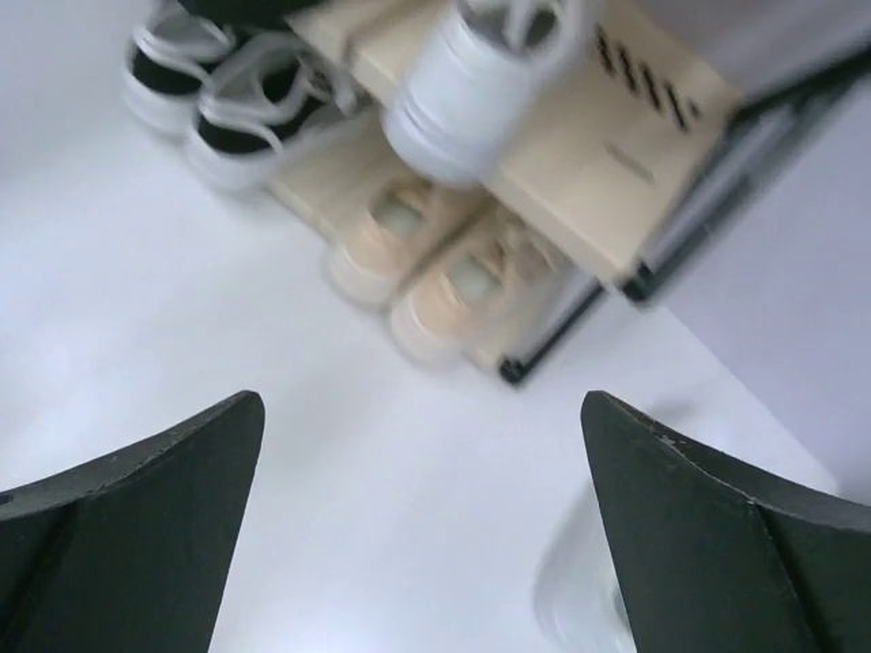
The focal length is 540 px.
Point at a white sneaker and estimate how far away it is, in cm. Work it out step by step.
Position in the image: (494, 53)
Edge pixels: (435, 29), (530, 102)
Size in the image = √((530 − 435)² + (102 − 29)²) = 120 px
True size ≈ 6.1 cm
Distance = focal length × true size / size in the image = 540 × 6.1 / 120 = 27.4 cm
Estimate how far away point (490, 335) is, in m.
0.505
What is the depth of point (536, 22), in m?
0.298
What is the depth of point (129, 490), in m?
0.082
